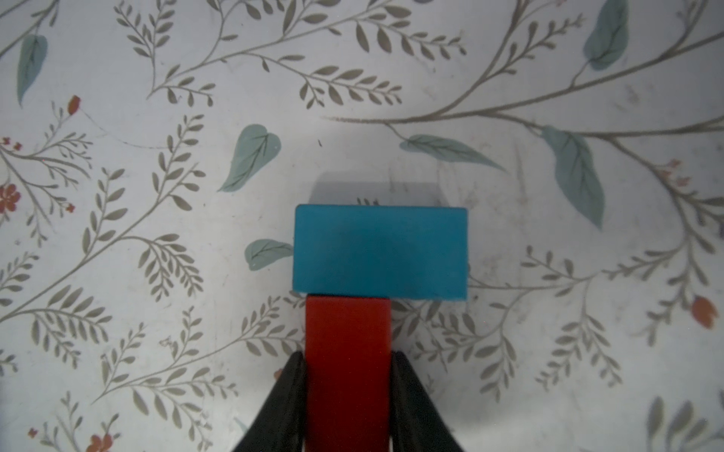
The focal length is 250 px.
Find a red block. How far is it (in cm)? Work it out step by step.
Position in the image: (348, 352)
Edges: (307, 373), (389, 374)
Apparent size = √((389 − 307)² + (374 − 373)²) = 82 px
Real size ≈ 2.6 cm
Distance from the camera = focal length × real size ÷ apparent size = 250 × 2.6 ÷ 82 = 7.9 cm
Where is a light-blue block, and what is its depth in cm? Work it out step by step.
Position in the image: (378, 251)
Edges: (294, 249), (467, 254)
Apparent size = √((467 − 294)² + (254 − 249)²) = 173 px
Real size ≈ 5.7 cm
Distance from the camera = focal length × real size ÷ apparent size = 250 × 5.7 ÷ 173 = 8.2 cm
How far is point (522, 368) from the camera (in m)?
0.095
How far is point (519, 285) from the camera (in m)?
0.096
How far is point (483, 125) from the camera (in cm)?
10.1
